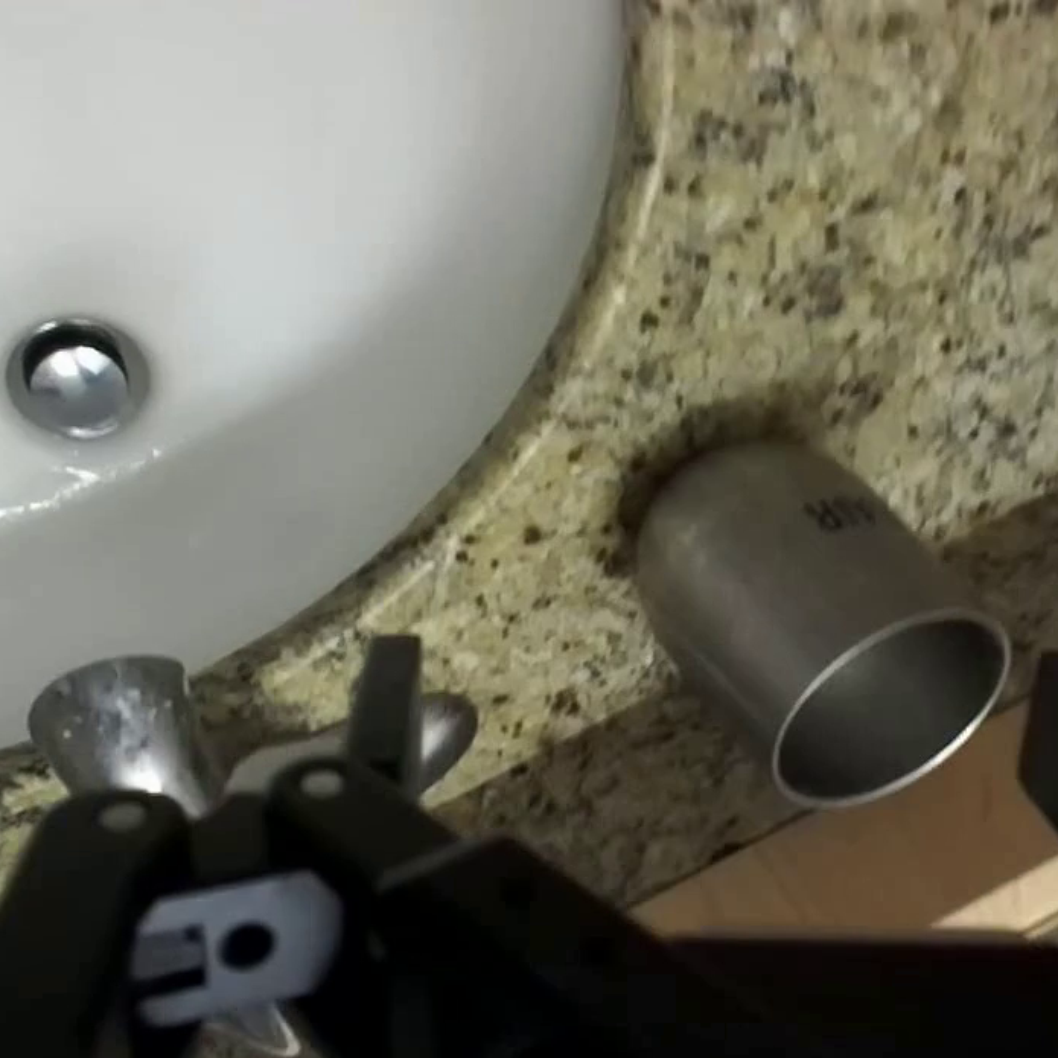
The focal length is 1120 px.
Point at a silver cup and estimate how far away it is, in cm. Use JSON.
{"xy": [830, 637], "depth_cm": 30.5}
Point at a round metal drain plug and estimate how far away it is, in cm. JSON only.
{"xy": [79, 378], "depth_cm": 44.6}
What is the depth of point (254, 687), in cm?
38.2
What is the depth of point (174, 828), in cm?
11.3
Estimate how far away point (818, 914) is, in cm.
37.2
